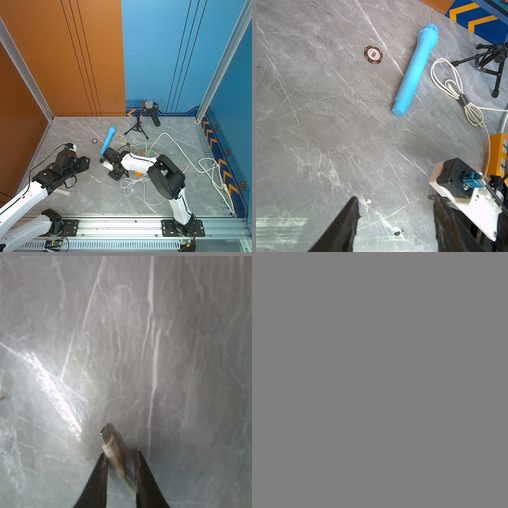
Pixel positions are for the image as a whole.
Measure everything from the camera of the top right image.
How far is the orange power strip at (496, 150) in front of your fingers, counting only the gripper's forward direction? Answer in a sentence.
The forward offset of the orange power strip at (496, 150) from the gripper's fingertips along the tool axis is 0.209 meters.
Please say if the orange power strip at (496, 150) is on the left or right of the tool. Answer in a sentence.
Relative to the end effector, the orange power strip at (496, 150) falls on the right.
